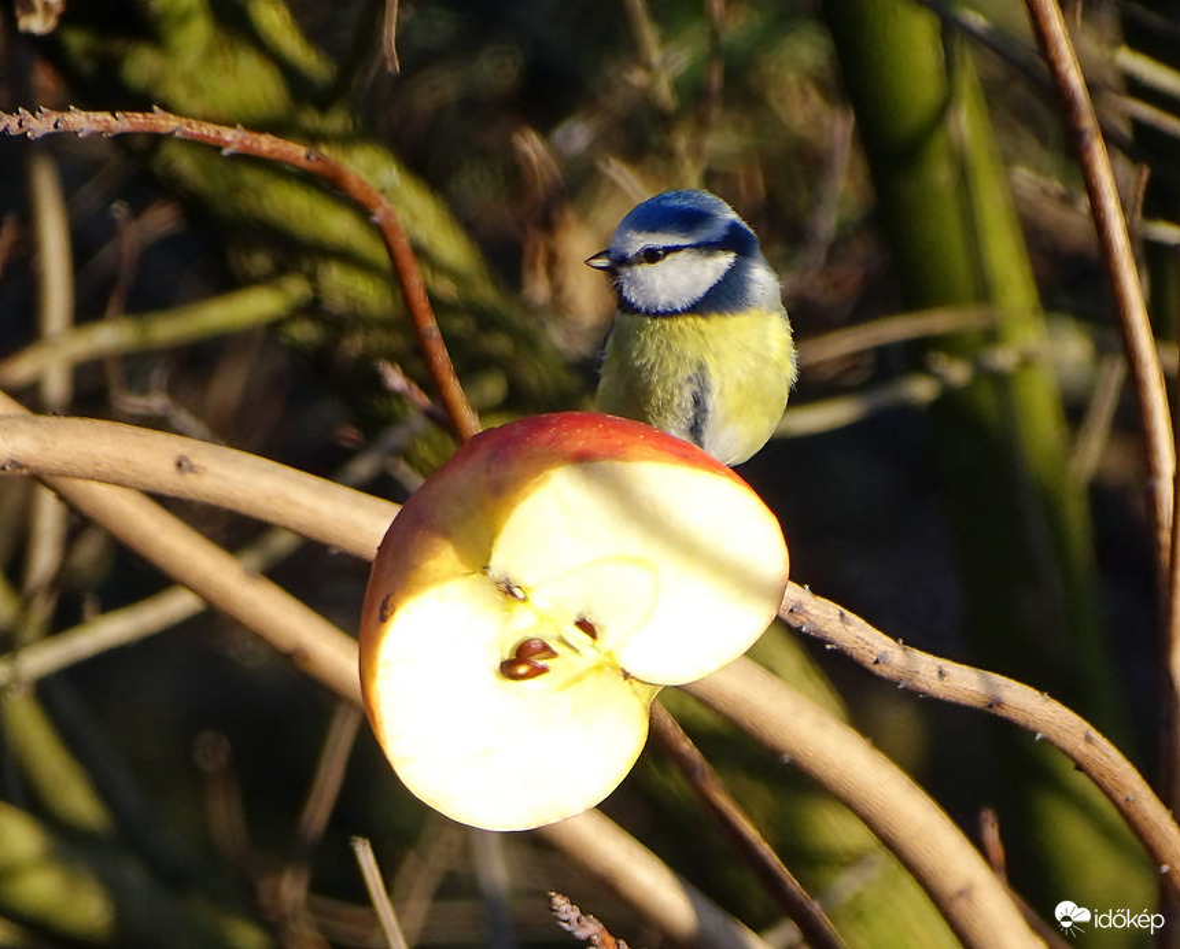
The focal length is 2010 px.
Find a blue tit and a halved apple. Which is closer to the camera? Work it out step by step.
Blue tit: at (696, 325), depth: about 46.3 cm
Halved apple: at (555, 610), depth: about 31.3 cm
Compare the depths: 31.3 < 46.3
Closer: halved apple
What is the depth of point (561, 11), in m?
0.68
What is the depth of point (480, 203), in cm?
67.9
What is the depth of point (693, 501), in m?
0.31
